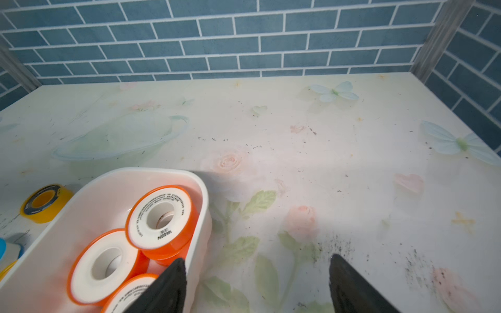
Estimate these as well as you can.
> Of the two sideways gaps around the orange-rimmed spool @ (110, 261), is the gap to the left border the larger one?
No.
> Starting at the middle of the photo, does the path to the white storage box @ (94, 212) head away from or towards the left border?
Towards.
